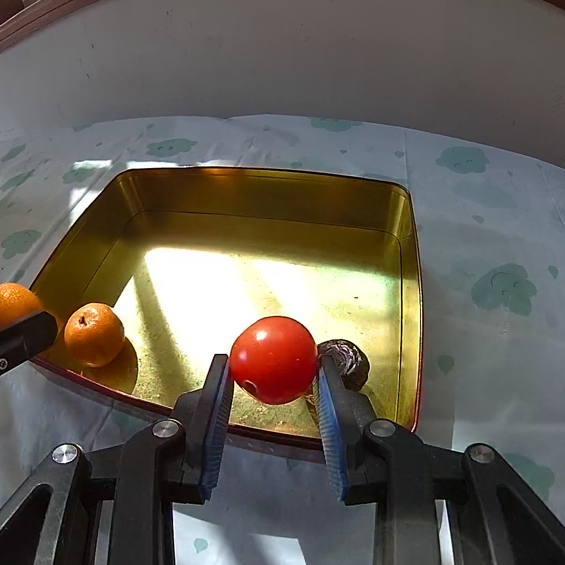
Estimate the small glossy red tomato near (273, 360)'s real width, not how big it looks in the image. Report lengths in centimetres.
It measures about 2.9 centimetres.

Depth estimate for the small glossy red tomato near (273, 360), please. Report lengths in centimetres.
Depth: 10.7 centimetres.

